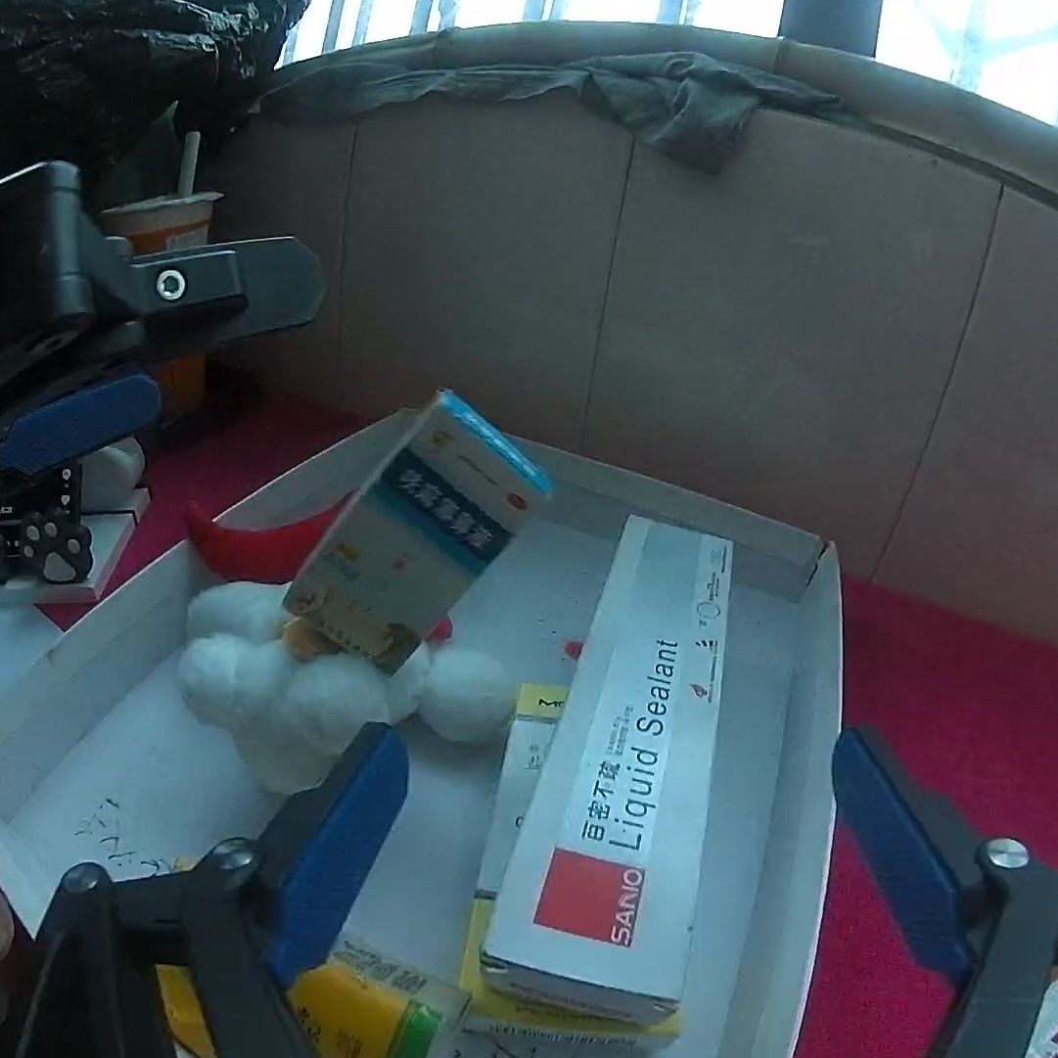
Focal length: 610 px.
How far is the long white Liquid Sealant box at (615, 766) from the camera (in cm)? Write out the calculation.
Real span ≈ 4.2 cm
Edges: (548, 751), (712, 788)
Span in pixels = √((712 − 548)² + (788 − 751)²) = 168 px
Distance from the camera = focal length × real span ÷ span in pixels = 610 × 4.2 ÷ 168 = 15.2 cm
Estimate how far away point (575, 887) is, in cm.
11.7
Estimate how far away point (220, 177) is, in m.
0.337
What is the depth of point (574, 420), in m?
0.368
